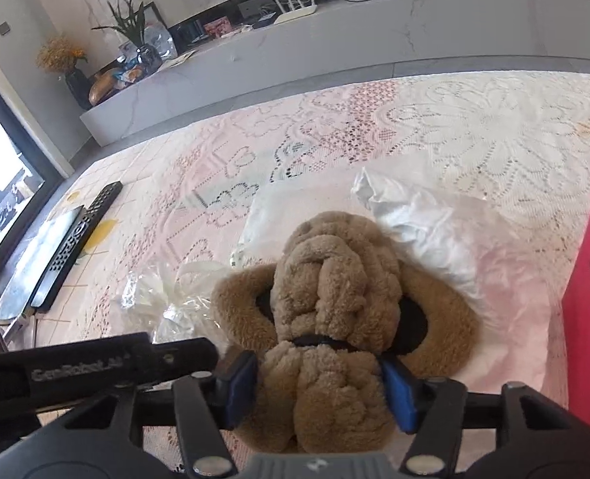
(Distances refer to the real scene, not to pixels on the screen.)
Determine the distance from point <116, 95> to point <209, 101>.
68.4 centimetres

Determine the distance from point <213, 124> to point <44, 341>.
37.3 centimetres

Determine the distance from point <275, 336> to point <32, 385>.
10.2 centimetres

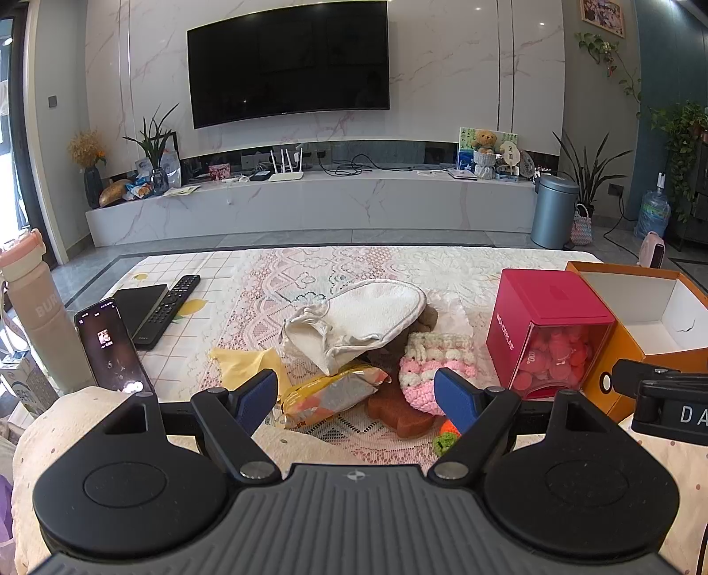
Determine the distance from point <308, 219> to point <155, 387>.
158.4 centimetres

Determine the distance from point <276, 81> to point <559, 179>.
168.7 centimetres

Determine the distance from point <439, 40> to point <299, 236>.
146.3 centimetres

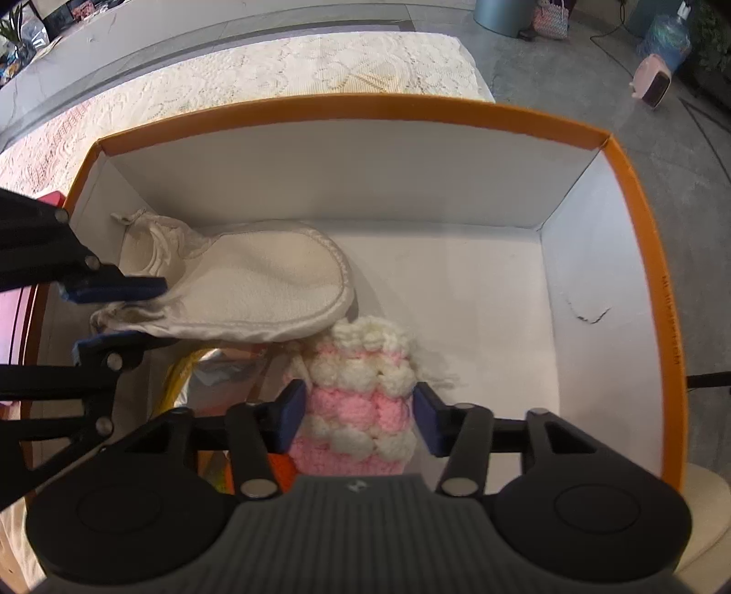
Determine the distance from point <536, 368> to point <538, 124>.
14.7 centimetres

Determine the distance from point <637, 281> to point <482, 308>.
10.3 centimetres

Determine the distance from point <522, 167> to point <534, 352>.
11.6 centimetres

